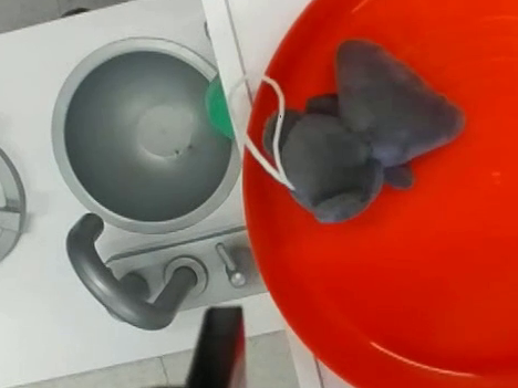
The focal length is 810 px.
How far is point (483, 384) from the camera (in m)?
0.31
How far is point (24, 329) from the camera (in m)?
0.72
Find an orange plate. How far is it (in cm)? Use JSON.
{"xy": [493, 300], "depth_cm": 30.7}
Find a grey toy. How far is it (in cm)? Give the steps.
Position in the image: (364, 128)
Edges: (303, 206), (413, 73)
Span in the image = sqrt((413 - 303)^2 + (206 - 73)^2) = 173 px
Physical span ≈ 5.8 cm
Depth = focal length * physical span / span in the image = 810 * 5.8 / 173 = 27.2 cm
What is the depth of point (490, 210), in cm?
30.3
